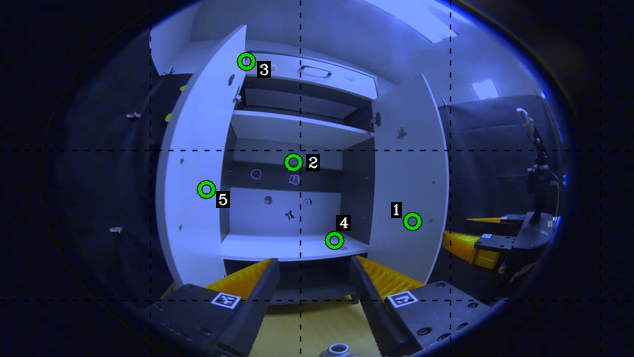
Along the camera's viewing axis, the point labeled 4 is 24.1 inches out.
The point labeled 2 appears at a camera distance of 28.6 inches.
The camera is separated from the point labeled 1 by 14.5 inches.
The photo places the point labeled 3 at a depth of 16.4 inches.
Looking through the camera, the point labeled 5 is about 10.9 inches away.
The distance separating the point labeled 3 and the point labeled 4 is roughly 33.0 inches.
